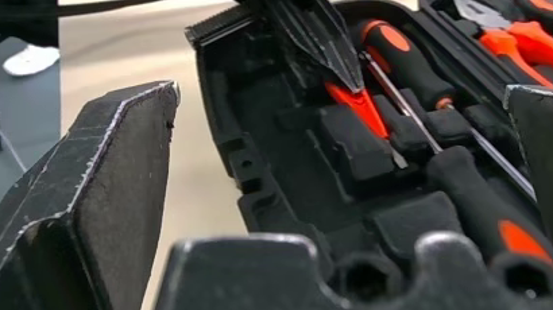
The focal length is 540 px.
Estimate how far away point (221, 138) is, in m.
0.245
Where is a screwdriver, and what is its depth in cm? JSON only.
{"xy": [495, 224], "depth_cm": 20.7}
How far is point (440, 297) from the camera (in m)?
0.045
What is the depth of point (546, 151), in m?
0.090
